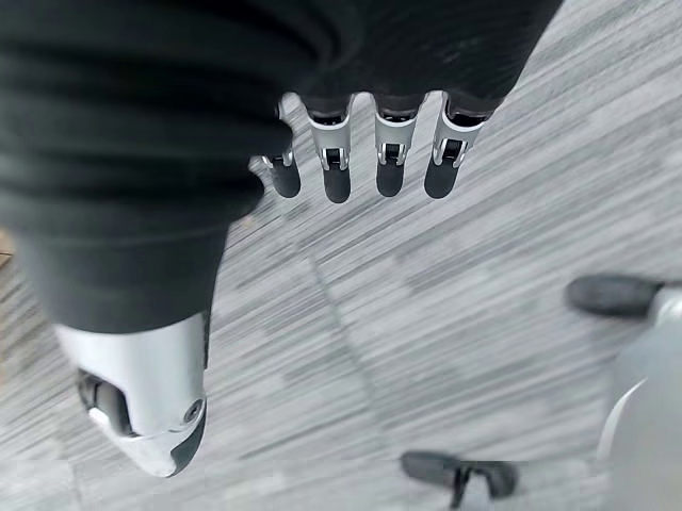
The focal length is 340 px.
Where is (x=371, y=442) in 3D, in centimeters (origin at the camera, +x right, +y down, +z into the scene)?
(8.9, 32.2, 63.5)

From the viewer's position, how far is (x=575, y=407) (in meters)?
0.529

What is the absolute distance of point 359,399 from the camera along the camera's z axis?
25.53 inches

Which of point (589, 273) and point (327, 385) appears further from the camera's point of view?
point (327, 385)

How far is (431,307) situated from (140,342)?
594 millimetres

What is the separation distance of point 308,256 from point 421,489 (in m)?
0.477

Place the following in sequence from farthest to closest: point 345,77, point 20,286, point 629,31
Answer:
point 20,286 > point 629,31 > point 345,77

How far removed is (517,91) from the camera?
0.581 meters

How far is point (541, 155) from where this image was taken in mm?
561

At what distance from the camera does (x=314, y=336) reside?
27.13 inches

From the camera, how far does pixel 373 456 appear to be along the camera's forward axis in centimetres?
63.2

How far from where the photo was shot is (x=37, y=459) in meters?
1.010

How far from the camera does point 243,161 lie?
6.3cm

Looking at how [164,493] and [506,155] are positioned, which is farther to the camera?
[164,493]

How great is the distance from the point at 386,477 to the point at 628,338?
0.458 meters

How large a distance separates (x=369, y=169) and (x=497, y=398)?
0.471 meters

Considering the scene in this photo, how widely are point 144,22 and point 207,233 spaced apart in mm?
31

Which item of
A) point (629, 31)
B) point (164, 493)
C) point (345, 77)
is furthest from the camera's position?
point (164, 493)

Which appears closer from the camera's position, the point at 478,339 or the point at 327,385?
the point at 478,339

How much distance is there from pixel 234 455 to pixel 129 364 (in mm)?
795

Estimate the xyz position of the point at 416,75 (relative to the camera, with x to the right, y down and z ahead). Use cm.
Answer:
(2.0, -4.3, 7.5)

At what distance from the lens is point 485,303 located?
22.83 inches

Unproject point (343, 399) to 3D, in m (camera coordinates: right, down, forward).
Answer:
(0.039, 0.252, 0.660)
